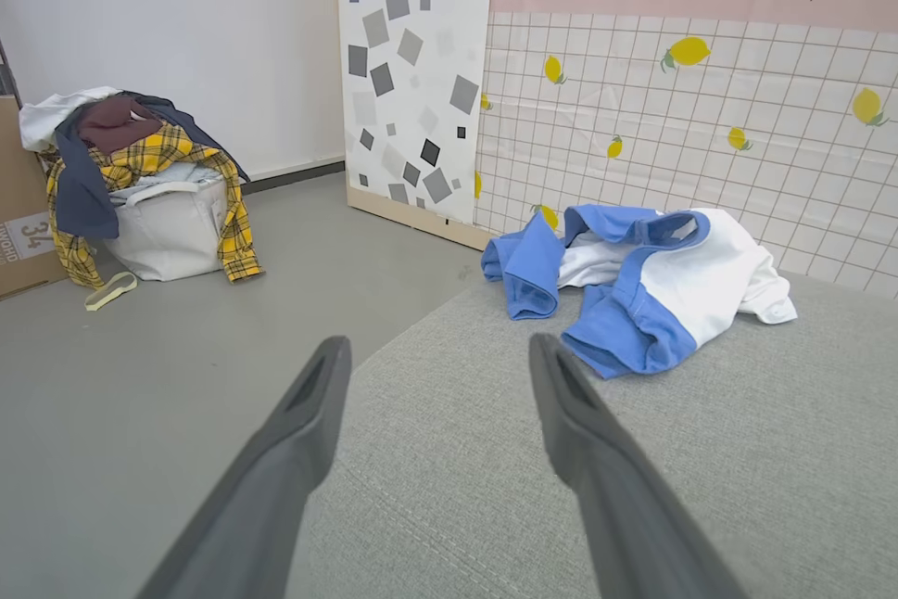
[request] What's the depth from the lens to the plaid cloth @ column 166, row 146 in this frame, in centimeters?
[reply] 101.9 cm
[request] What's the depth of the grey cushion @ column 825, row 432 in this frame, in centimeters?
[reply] 27.6 cm
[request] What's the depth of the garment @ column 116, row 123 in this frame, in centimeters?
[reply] 97.0 cm
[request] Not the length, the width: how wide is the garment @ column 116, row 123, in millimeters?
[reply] 105 mm
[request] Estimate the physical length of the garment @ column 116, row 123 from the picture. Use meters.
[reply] 0.149 m
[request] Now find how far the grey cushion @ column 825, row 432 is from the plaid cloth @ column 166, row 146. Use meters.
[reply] 1.215 m
